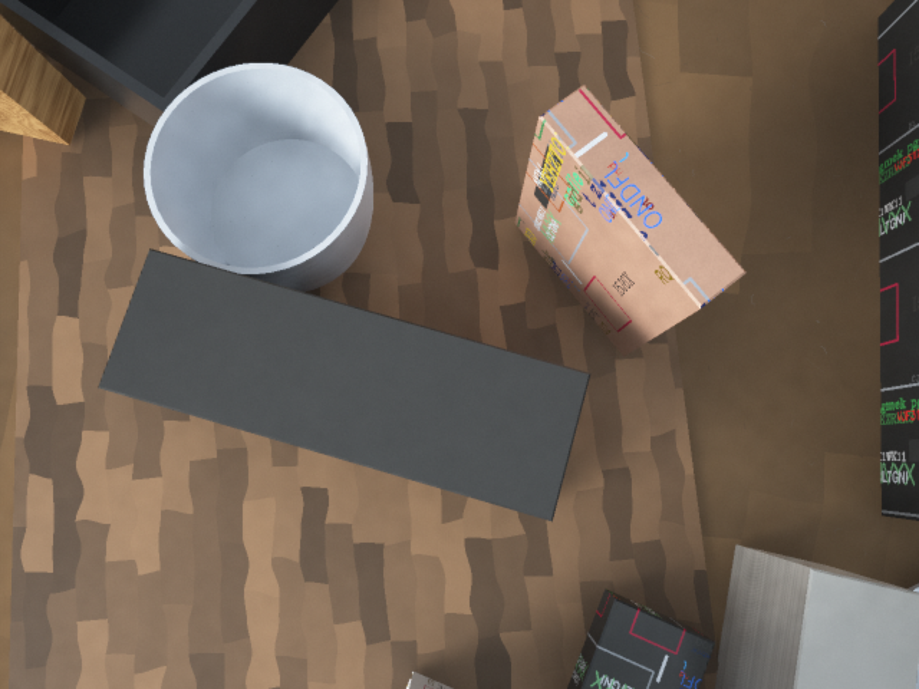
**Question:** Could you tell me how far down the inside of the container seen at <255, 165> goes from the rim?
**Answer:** 5 centimeters

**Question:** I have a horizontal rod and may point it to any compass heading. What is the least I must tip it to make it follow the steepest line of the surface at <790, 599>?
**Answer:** 90°

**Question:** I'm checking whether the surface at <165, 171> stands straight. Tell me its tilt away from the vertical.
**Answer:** 2°

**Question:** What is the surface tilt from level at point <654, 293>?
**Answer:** 90°

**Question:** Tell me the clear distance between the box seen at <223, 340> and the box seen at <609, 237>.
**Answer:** 3 centimeters

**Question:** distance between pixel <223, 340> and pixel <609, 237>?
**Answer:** 15 centimeters

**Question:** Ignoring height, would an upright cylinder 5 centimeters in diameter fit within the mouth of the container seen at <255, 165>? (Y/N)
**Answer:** Y

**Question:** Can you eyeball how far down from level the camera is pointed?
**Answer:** 81°

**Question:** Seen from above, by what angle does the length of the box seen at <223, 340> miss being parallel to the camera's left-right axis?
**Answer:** 16°

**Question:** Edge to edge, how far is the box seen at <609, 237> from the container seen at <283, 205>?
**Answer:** 6 centimeters

